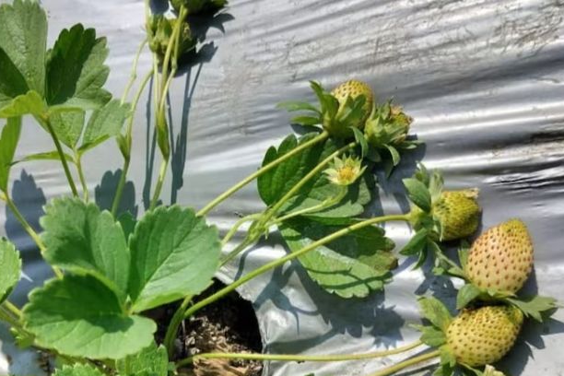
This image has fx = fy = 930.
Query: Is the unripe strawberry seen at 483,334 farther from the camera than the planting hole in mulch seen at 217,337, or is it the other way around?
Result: The planting hole in mulch is further away.
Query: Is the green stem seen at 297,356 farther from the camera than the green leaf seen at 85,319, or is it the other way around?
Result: The green stem is further away.
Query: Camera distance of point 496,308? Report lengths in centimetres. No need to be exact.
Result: Estimated at 41 cm.
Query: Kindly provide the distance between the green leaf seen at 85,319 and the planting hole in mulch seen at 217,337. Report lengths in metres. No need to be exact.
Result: Best guess: 0.13 m.
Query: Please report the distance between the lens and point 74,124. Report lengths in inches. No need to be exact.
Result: Roughly 18 in from the viewpoint.
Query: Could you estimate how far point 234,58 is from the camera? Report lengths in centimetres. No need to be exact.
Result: Somewhere near 49 cm.
